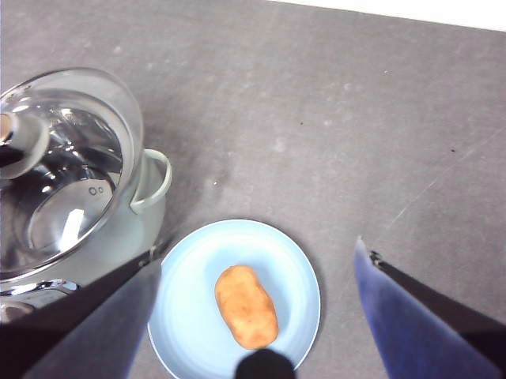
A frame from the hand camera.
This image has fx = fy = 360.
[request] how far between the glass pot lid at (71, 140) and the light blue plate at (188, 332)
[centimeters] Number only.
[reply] 27.9
